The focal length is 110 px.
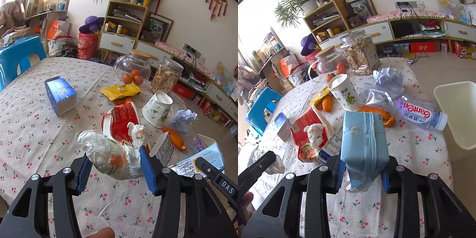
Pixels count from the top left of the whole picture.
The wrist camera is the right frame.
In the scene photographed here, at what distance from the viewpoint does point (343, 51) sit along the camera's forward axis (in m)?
0.32

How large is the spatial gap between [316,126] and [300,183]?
162 millimetres

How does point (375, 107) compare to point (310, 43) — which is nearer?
point (375, 107)

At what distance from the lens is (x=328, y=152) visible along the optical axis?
18.2 cm

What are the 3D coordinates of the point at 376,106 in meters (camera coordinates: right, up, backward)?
(0.037, 0.024, -0.207)

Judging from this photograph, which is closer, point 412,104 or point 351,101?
point 412,104

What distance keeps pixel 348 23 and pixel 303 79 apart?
38.18 inches

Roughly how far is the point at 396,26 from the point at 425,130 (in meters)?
1.09

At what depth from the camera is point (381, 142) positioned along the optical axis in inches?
2.86

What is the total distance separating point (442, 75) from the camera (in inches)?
24.77

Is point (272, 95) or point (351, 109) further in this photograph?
point (272, 95)

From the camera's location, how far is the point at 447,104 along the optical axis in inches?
12.53

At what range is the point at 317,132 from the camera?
212 millimetres

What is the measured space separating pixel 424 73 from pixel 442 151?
0.78 meters

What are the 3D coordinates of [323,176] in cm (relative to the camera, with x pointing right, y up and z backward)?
(-2.3, -3.9, -6.8)

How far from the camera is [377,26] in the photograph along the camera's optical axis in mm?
765

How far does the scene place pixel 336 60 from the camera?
364 millimetres
